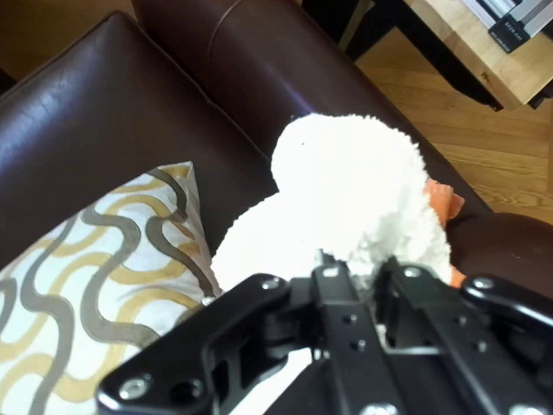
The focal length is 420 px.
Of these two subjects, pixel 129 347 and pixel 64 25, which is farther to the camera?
pixel 64 25

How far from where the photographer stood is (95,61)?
72.3cm

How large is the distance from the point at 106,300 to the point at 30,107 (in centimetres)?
43.0

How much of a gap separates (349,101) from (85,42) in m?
0.48

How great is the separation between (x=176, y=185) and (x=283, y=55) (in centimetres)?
24.8

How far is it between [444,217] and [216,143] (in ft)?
1.29

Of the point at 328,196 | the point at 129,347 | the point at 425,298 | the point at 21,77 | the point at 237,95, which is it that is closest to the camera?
the point at 425,298

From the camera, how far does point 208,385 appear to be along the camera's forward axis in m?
0.09

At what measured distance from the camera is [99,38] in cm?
72.9

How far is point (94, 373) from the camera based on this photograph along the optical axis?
0.41m

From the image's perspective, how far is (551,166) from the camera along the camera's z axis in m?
1.28

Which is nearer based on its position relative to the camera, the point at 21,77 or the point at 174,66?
the point at 174,66

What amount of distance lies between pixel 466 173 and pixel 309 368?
130.1cm

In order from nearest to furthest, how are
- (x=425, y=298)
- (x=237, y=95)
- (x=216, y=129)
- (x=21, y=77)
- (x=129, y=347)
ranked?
(x=425, y=298) → (x=129, y=347) → (x=237, y=95) → (x=216, y=129) → (x=21, y=77)

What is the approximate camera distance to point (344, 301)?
0.11m

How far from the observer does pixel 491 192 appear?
1259 mm

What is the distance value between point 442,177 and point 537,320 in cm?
49.4

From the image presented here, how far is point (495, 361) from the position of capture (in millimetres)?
83

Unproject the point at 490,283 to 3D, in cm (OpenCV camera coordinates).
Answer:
(6.0, 2.1, 12.0)

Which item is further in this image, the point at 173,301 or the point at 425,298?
the point at 173,301

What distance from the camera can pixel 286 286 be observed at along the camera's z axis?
4.71 inches

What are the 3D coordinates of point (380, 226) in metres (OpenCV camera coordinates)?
(0.035, 0.006, 0.145)

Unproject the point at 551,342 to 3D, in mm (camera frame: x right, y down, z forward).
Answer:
(66, 32, 103)
